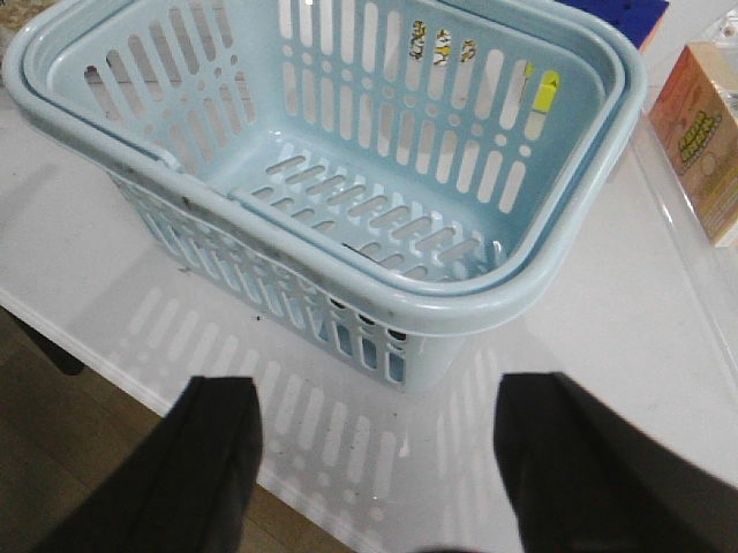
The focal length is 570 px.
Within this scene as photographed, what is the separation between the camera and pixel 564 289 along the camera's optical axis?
449mm

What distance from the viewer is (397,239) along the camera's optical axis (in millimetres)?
465

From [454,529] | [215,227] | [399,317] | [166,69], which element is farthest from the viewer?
[166,69]

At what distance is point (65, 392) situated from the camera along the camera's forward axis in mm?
1305

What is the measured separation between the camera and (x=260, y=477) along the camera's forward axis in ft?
1.209

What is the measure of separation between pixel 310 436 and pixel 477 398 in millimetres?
119

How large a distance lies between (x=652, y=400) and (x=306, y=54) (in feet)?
1.202

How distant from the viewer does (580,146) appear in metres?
0.278

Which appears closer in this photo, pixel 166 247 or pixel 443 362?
pixel 443 362

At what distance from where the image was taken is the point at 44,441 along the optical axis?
1.247m

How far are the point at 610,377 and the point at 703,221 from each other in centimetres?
16.7

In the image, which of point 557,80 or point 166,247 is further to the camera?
point 166,247

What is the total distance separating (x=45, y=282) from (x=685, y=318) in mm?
495

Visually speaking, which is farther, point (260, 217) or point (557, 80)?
point (557, 80)

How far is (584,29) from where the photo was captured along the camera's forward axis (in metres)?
0.327

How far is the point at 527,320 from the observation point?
1.422 ft

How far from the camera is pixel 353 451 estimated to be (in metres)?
0.379

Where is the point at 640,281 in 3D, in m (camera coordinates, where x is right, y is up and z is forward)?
(0.218, -0.015, 0.454)

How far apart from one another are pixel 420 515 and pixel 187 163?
31.4 cm

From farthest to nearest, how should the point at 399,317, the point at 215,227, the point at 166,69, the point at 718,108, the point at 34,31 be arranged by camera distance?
the point at 718,108 > the point at 166,69 > the point at 34,31 > the point at 215,227 > the point at 399,317

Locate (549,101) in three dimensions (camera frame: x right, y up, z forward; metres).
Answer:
(0.122, 0.107, 0.378)

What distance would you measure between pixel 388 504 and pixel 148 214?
9.76 inches

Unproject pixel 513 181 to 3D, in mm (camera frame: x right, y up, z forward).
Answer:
(112, 62, 430)
